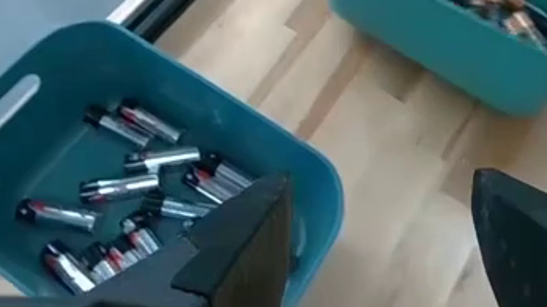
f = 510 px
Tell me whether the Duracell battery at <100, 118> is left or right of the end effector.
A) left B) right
A) left
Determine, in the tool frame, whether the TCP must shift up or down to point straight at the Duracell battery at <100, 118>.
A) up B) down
B) down
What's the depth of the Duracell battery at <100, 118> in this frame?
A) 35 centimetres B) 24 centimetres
A) 35 centimetres
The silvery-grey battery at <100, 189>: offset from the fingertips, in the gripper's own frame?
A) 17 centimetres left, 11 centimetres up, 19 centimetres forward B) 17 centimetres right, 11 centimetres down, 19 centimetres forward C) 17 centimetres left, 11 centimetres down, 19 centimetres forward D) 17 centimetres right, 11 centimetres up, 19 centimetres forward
C) 17 centimetres left, 11 centimetres down, 19 centimetres forward
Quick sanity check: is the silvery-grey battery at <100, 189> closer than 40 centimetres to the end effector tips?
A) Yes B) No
A) Yes
